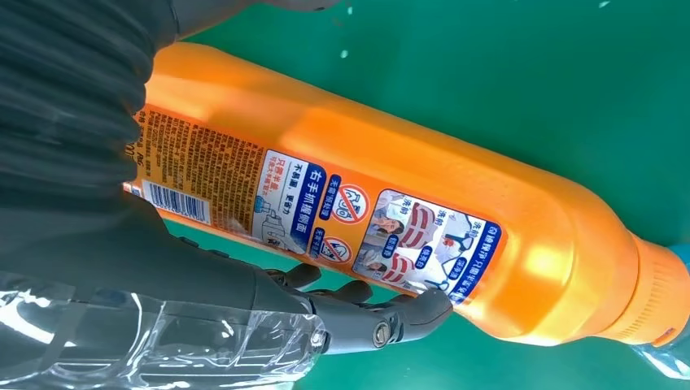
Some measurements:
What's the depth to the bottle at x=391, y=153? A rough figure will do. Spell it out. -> Six inches.
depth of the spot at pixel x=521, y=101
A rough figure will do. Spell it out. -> Seven inches.
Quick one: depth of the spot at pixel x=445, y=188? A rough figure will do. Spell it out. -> Six inches.
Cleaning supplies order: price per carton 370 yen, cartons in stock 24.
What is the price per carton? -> The price per carton is 370 yen.
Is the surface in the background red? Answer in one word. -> No
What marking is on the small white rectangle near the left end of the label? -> Black barcode stripes
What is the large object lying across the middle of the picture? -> An orange plastic bottle
